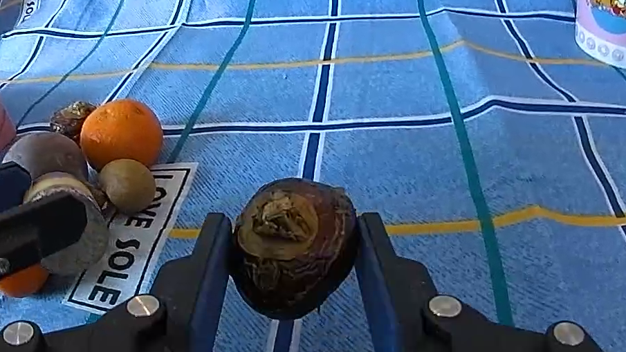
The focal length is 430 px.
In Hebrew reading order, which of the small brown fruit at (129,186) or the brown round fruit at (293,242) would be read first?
The brown round fruit.
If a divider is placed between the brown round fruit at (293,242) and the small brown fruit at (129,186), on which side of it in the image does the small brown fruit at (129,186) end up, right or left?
Left.
